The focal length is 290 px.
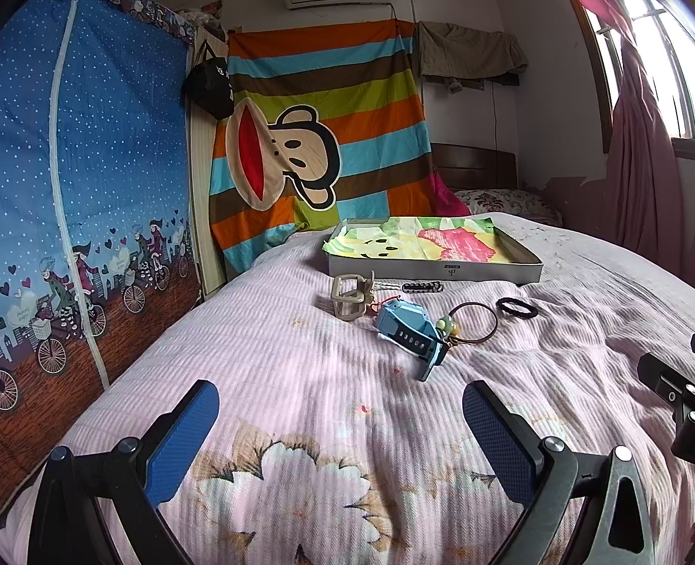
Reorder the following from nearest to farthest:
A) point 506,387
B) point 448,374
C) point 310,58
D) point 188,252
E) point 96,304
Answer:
point 506,387, point 448,374, point 96,304, point 188,252, point 310,58

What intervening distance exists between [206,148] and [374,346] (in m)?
1.503

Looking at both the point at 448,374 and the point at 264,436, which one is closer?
the point at 264,436

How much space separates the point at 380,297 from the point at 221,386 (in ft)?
0.762

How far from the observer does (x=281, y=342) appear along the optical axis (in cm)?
24.2

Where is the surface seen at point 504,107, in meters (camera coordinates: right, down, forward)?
(1.105, -1.256, 1.561)

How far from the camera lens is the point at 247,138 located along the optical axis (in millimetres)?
1404

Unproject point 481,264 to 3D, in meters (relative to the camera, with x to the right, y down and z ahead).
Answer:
(0.193, -0.028, 0.386)

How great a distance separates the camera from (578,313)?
0.279 meters

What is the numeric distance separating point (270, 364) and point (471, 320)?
0.230m

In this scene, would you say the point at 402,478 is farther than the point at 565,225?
No

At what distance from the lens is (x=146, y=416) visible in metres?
0.132

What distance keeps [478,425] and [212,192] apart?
160.2cm

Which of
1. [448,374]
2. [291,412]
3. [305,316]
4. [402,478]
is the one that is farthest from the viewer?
[305,316]

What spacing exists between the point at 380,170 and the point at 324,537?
169.5cm

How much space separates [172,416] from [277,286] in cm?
28.0

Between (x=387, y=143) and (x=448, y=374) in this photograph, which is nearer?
(x=448, y=374)

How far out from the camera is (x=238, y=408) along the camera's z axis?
16.1 centimetres

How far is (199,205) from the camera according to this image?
4.291 ft

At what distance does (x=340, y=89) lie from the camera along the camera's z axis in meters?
1.539

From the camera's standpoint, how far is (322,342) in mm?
255

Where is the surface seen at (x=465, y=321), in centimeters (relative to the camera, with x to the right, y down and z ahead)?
(13.7, 4.4, 31.5)

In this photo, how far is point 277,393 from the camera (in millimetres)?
185
